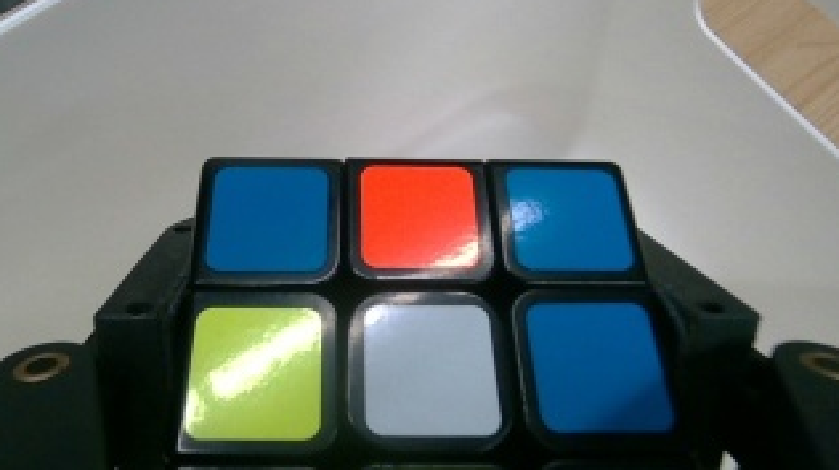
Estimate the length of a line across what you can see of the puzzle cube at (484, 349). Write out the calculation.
Physical size ≈ 6.1 cm
Edge pixels: (179, 349), (673, 349)
Size in pixels = 673 - 179 = 494 px
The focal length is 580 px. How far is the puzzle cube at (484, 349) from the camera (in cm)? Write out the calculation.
Depth = focal length · physical size / size in pixels = 580 · 6.1 / 494 = 7.2 cm
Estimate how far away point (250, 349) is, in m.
0.07
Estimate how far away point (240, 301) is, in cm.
7.3
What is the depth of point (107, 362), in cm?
6.9
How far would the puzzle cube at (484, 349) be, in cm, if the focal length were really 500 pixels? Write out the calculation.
Depth = focal length · physical size / size in pixels = 500 · 6.1 / 494 = 6.2 cm
